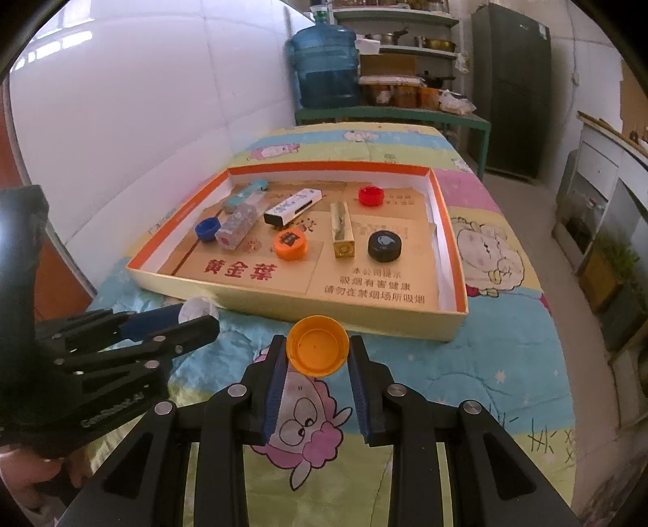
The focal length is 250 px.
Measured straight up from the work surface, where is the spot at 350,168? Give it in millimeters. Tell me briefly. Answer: Measured up from the work surface, the spot at 350,168 is at 24 mm.
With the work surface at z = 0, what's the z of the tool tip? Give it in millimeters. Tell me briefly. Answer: To bring its tips level with the work surface, the hand must descend 32 mm.
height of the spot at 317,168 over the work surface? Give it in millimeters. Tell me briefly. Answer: Relative to the work surface, the height of the spot at 317,168 is 24 mm.
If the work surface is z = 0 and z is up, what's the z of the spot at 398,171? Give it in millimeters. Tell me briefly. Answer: Measured up from the work surface, the spot at 398,171 is at 25 mm.
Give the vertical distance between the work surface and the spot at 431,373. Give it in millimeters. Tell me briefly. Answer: The spot at 431,373 is 0 mm above the work surface.
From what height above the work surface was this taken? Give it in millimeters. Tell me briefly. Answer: The camera is 149 mm above the work surface.
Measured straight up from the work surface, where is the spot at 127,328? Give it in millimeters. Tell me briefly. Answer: Relative to the work surface, the height of the spot at 127,328 is 46 mm.
